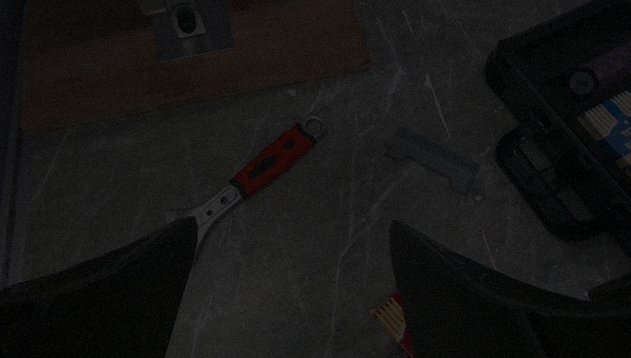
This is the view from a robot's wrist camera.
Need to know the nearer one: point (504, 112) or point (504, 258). point (504, 258)
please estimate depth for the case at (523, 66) 40.9 centimeters
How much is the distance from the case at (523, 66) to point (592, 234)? 19.8 centimeters
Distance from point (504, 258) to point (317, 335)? 21.9 centimeters
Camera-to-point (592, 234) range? 36.7 centimeters
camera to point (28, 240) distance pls 37.4 centimeters
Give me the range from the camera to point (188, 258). 13.7 centimeters
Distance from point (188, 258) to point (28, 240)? 36.0 centimeters
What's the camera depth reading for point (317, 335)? 34.9 centimeters
